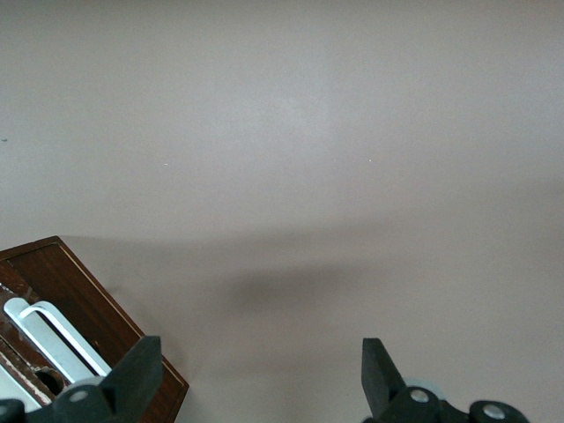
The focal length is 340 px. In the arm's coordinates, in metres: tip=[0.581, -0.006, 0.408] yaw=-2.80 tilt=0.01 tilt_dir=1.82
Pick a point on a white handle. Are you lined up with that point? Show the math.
White handle: at (50, 333)
Where the gripper would land: (276, 204)
Error right in the picture ≈ -0.276 m
Error up in the picture ≈ -0.130 m
Picture right, in the arm's axes = (cos(yaw), sin(yaw)) = (cos(-2.80), sin(-2.80)) = (-0.942, -0.335)
Picture up, in the arm's axes = (-sin(yaw), cos(yaw)) = (0.335, -0.942)
Move = error right × picture right + error up × picture up = -0.276 × (-0.942, -0.335) + (-0.130) × (0.335, -0.942) = (0.216, 0.215) m
Goal = tip + move = (0.581, -0.006) + (0.216, 0.215) = (0.797, 0.209) m
Length of the move = √(0.216² + 0.215²) = 0.305 m
Lined up (within 0.02 m)? 0.305 ≥ 0.02, so no
